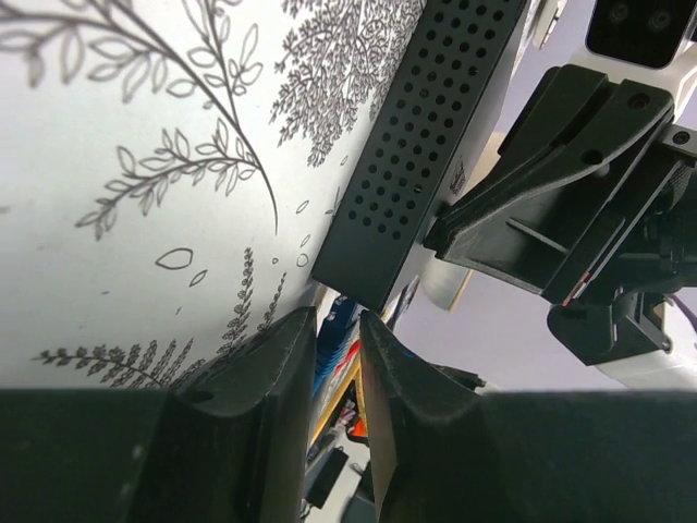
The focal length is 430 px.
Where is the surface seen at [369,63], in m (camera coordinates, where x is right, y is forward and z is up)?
(0.007, 0.101, 0.048)

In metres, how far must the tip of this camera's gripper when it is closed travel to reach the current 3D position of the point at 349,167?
0.053

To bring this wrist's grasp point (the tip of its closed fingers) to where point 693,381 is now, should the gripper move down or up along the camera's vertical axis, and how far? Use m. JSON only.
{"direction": "down", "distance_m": 0.065}

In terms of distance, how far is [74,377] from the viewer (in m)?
0.058

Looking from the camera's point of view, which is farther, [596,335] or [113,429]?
[596,335]

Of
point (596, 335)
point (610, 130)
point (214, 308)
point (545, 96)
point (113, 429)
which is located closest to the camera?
point (113, 429)

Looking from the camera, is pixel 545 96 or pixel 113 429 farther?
pixel 545 96

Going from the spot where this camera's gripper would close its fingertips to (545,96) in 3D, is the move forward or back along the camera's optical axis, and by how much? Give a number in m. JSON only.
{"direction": "forward", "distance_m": 0.051}

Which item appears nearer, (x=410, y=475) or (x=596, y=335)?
(x=410, y=475)

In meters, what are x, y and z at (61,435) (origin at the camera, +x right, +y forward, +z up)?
(-0.020, 0.031, -0.012)

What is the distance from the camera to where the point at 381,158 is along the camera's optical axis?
125mm

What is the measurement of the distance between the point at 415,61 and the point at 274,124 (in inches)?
2.54

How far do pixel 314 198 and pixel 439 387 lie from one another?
5.6cm

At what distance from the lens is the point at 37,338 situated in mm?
49

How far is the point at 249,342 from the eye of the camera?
115 mm

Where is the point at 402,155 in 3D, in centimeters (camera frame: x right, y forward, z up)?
(1.8, 12.4, 3.2)

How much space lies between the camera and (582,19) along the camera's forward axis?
0.597m

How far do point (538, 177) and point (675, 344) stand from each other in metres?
0.216

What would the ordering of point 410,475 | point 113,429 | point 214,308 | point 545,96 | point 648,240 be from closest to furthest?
point 113,429, point 410,475, point 214,308, point 545,96, point 648,240

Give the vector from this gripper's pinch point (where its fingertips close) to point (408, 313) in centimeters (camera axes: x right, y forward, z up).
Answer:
(13.7, 68.9, -7.5)

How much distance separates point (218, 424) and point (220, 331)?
5.5 cm

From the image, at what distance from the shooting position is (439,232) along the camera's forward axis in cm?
15.8

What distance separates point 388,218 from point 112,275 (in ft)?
0.279

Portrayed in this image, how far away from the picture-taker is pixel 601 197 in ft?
0.627

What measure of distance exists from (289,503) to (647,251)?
11.42 inches

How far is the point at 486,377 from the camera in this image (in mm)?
811

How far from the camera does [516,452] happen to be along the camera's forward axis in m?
0.030
